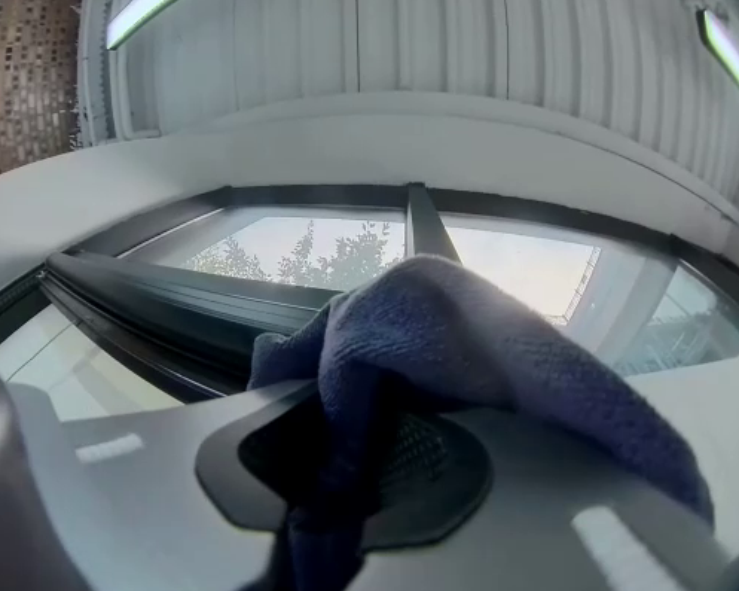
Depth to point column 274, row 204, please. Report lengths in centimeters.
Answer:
94.4 centimeters
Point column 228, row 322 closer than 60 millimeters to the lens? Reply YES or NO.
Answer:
NO
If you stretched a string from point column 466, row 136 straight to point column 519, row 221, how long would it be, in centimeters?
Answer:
41.1 centimeters
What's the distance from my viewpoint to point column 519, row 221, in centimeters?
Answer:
82.5 centimeters
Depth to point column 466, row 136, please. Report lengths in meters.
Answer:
0.746 meters
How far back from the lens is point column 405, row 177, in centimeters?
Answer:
86.6 centimeters
